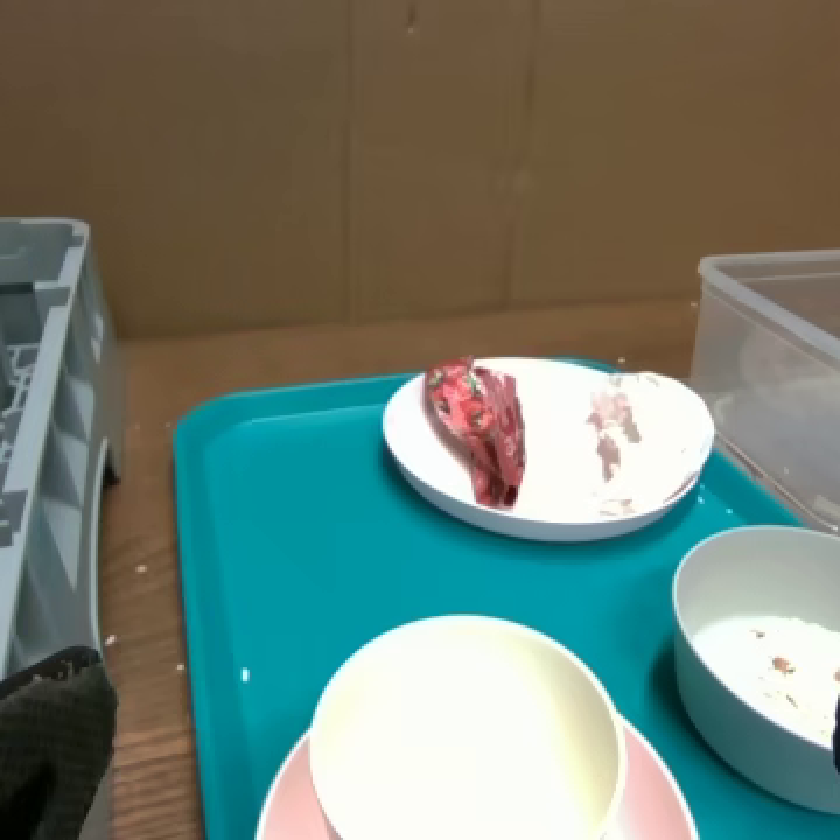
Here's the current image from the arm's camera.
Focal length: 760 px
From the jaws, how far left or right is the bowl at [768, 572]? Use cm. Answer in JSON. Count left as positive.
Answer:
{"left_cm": -13.0}
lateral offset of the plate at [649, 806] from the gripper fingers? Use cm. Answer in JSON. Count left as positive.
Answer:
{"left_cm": -5.1}
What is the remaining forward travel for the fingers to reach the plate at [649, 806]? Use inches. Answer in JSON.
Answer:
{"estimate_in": 3.1}
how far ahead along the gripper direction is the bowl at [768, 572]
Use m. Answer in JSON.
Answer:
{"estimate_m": 0.202}
